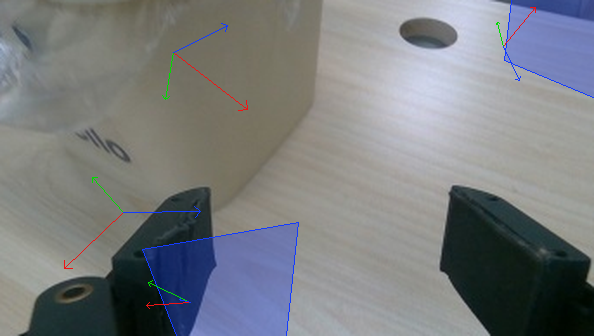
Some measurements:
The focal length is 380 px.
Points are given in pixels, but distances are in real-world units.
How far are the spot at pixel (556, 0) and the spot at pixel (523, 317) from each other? 78.0 inches
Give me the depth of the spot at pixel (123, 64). 5.0 inches
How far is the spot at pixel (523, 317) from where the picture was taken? 2.7 inches
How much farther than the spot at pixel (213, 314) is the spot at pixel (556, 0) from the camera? 55.5 inches
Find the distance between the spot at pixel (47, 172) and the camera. 9.5 inches
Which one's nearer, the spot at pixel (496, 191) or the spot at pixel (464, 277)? the spot at pixel (464, 277)
